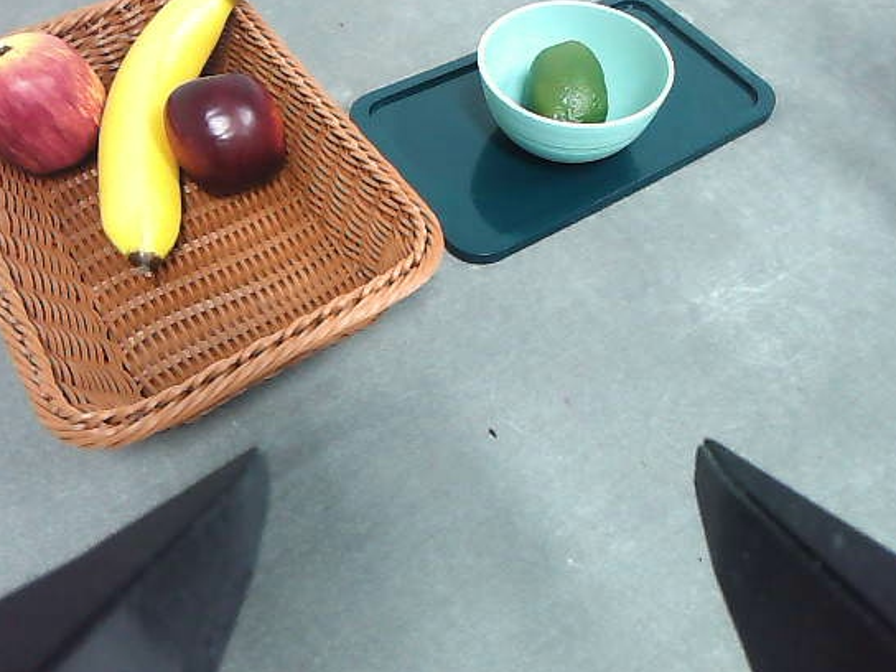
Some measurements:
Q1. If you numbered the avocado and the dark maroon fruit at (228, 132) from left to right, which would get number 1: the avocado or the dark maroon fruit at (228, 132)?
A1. The dark maroon fruit

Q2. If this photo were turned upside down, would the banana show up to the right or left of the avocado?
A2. Right

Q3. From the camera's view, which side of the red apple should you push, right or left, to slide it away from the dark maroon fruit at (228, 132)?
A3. Right

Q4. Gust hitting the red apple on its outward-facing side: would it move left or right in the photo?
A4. Right

